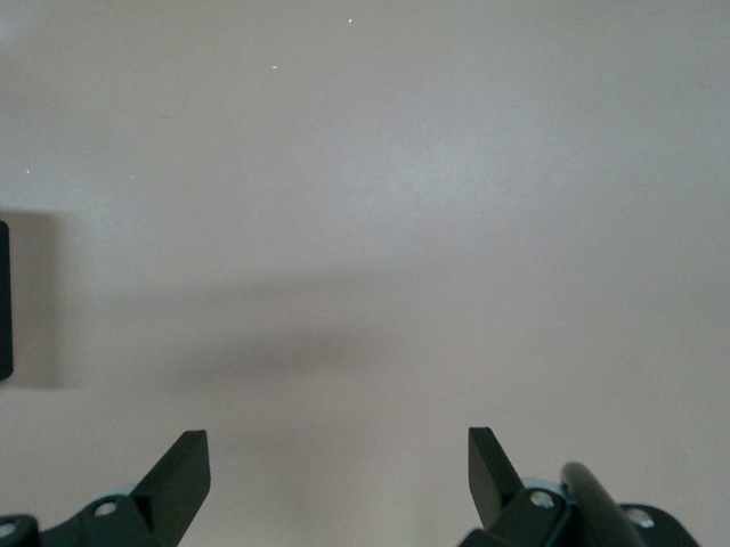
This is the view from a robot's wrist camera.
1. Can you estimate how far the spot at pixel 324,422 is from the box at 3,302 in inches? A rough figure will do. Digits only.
19
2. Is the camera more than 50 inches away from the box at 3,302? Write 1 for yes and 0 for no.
0
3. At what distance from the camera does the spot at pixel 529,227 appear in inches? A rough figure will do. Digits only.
24
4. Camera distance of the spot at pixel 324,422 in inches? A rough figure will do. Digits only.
25
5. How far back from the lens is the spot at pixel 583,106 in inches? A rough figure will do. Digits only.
23
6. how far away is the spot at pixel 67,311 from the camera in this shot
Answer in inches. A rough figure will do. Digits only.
24
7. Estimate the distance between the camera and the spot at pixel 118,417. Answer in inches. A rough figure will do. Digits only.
25
